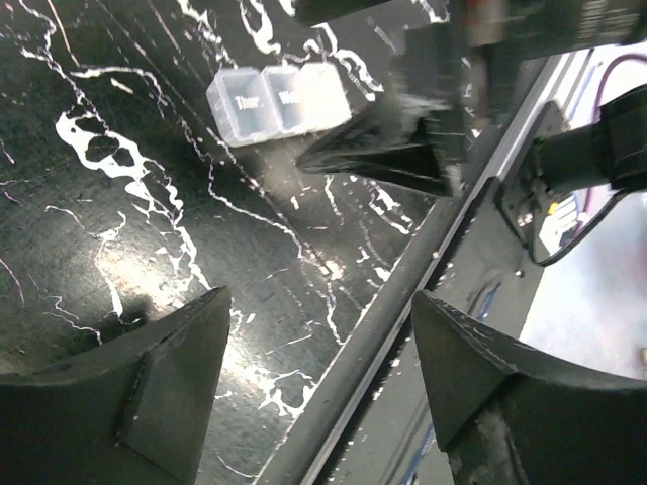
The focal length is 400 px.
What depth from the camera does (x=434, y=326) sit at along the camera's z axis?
0.121 meters

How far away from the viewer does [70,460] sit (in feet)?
0.200

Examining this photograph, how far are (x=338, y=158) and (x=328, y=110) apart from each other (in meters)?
0.078

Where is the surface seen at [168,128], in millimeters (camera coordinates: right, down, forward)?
(-84, -63, 211)

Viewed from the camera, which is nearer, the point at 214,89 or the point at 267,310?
the point at 214,89

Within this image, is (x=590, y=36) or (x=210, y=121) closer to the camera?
(x=590, y=36)

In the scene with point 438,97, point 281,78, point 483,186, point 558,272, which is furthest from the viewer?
point 558,272

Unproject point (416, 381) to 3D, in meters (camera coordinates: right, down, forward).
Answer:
(0.068, 0.101, 0.295)

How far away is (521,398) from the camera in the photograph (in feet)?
0.224

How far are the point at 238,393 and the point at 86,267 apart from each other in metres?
0.102

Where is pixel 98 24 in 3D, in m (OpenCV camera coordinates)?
(-0.114, -0.112, 0.197)

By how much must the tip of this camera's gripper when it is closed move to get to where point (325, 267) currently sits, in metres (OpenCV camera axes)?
(0.002, -0.005, 0.111)

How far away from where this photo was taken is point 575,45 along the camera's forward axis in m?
0.127

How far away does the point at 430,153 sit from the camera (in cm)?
17.8

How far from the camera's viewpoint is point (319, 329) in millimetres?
252

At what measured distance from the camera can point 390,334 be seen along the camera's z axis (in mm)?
295

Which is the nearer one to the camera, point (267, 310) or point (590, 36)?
point (590, 36)

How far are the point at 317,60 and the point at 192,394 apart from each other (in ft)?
0.798

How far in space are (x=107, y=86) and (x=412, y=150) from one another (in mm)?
154

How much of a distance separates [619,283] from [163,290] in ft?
1.953

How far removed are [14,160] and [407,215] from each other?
0.246 metres

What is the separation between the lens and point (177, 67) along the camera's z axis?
21.8 centimetres

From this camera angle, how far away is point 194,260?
21.2 centimetres

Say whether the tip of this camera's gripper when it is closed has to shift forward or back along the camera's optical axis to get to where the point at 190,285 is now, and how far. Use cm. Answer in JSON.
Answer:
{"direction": "forward", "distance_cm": 6.0}

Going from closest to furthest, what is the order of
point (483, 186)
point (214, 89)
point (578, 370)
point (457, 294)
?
1. point (578, 370)
2. point (214, 89)
3. point (457, 294)
4. point (483, 186)

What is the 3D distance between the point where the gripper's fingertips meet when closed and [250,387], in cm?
10.3

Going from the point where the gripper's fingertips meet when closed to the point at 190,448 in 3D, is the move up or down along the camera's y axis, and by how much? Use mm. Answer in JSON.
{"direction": "down", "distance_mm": 36}
